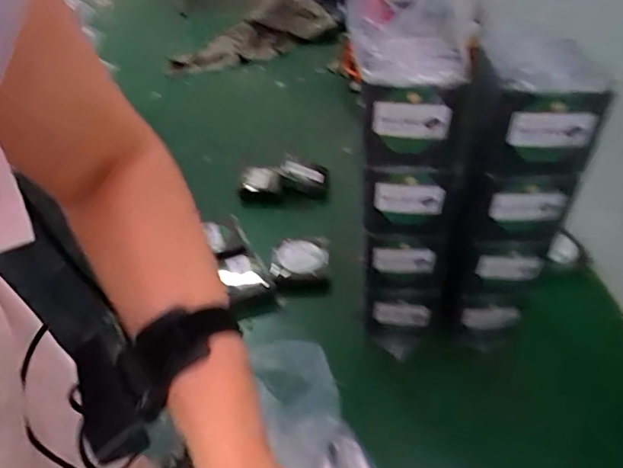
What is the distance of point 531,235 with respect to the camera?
105.1cm

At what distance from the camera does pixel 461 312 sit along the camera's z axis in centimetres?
125.0

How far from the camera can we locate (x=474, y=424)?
1083 mm

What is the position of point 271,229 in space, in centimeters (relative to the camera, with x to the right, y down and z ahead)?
(-17.5, -2.2, 205.5)

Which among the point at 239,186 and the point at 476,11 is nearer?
the point at 476,11

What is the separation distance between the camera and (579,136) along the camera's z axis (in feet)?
2.803

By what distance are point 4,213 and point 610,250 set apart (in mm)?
1717

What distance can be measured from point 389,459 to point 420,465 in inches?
2.85

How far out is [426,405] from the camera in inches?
45.24

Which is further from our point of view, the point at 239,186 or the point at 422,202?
the point at 239,186

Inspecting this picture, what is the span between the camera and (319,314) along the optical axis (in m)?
1.517

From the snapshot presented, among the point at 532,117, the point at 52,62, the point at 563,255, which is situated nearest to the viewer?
the point at 52,62

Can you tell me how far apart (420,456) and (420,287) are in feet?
1.326

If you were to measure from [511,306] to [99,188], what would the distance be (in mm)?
1137

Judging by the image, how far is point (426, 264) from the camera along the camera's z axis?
46.08 inches

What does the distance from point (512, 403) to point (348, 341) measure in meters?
0.505

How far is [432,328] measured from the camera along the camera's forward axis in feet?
4.323

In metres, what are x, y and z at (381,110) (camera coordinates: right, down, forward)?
(0.144, -0.251, 0.956)

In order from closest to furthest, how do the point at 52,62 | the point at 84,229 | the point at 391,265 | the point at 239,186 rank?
the point at 52,62 → the point at 84,229 → the point at 391,265 → the point at 239,186

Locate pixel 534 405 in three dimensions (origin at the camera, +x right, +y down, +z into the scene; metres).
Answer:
(0.495, 0.382, 1.043)

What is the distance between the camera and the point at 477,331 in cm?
127.3

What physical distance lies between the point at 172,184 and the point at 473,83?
2.291 ft

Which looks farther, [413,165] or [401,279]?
[401,279]
